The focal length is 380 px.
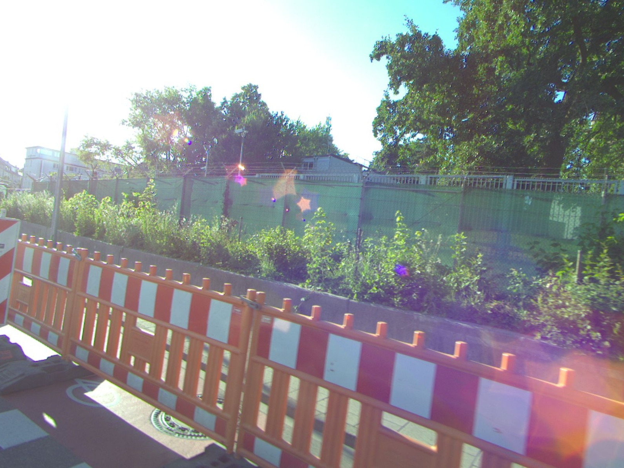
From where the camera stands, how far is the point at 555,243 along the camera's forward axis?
21.6ft

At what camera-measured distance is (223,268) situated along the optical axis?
7.30m

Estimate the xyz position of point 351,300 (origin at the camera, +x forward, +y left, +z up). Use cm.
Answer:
(536, -56, -90)

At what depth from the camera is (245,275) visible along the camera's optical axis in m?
6.86

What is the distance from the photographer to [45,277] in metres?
4.03

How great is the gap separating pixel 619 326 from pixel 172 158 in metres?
59.2

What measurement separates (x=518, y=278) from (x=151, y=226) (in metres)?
7.79

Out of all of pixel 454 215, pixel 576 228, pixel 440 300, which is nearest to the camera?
pixel 440 300

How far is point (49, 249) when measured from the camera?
42.5 feet

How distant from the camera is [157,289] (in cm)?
820

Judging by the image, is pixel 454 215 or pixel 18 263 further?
pixel 454 215

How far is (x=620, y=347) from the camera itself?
3424 mm

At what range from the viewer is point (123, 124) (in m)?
52.6

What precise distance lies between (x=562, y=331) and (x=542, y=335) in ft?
0.71

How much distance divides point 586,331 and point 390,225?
5208 millimetres

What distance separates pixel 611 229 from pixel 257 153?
34105 millimetres

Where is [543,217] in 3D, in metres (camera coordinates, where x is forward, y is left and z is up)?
(6.76, -4.20, 0.29)

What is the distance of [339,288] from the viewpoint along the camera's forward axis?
594cm

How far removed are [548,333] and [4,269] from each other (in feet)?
17.9

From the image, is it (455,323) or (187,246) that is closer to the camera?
(455,323)

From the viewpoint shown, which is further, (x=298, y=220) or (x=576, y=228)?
(x=298, y=220)

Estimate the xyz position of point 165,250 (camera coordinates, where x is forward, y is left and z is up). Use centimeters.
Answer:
(872, 323, -37)

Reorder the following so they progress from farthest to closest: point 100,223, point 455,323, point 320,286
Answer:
point 100,223 > point 320,286 > point 455,323
